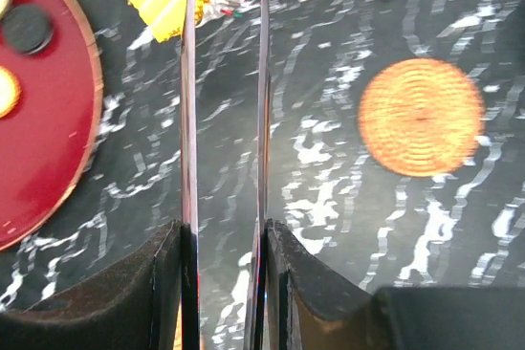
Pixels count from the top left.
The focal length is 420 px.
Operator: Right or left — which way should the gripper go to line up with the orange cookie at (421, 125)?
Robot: right
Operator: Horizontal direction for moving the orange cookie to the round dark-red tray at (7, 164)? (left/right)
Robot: left
